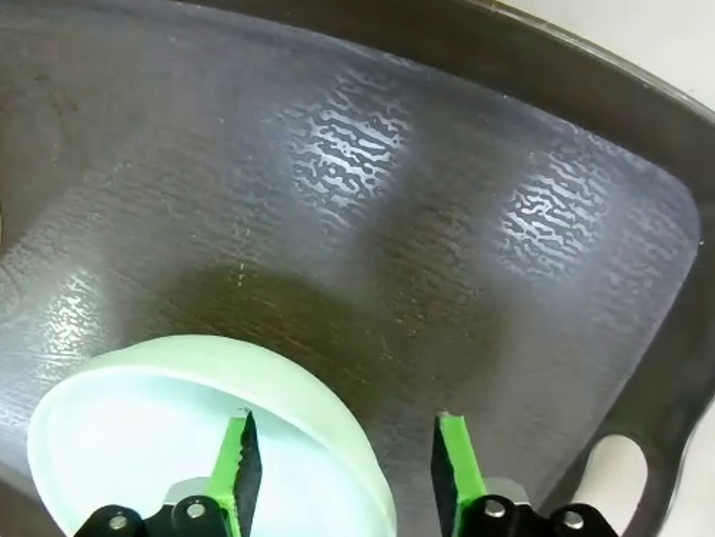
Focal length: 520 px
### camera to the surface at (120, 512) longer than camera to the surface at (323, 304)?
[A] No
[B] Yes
A

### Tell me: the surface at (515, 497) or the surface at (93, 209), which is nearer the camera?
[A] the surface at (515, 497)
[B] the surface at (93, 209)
A

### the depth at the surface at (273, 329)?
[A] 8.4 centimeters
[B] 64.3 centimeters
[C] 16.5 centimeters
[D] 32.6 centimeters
C

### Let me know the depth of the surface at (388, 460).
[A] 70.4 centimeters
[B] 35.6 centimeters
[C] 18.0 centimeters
C

